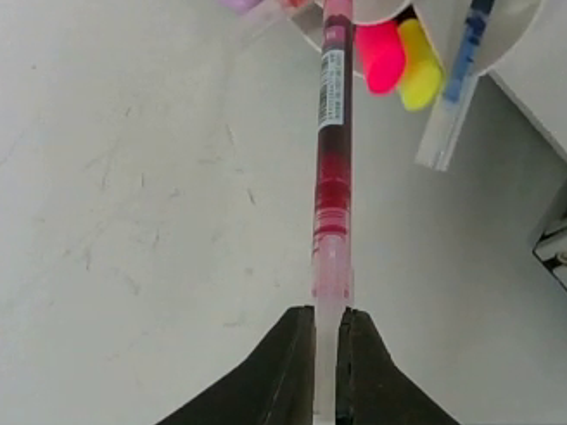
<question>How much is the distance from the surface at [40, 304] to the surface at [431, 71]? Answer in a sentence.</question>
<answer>The distance from the surface at [40, 304] to the surface at [431, 71] is 213 millimetres.</answer>
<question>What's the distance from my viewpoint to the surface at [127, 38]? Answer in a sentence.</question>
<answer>In camera coordinates, the surface at [127, 38] has a depth of 405 millimetres.</answer>
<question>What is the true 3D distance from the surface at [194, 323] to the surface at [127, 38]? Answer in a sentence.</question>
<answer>The Euclidean distance from the surface at [194, 323] to the surface at [127, 38] measures 170 millimetres.</answer>
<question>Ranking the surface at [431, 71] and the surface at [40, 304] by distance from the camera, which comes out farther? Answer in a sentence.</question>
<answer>Between the surface at [431, 71] and the surface at [40, 304], the object deeper in the scene is the surface at [40, 304].</answer>
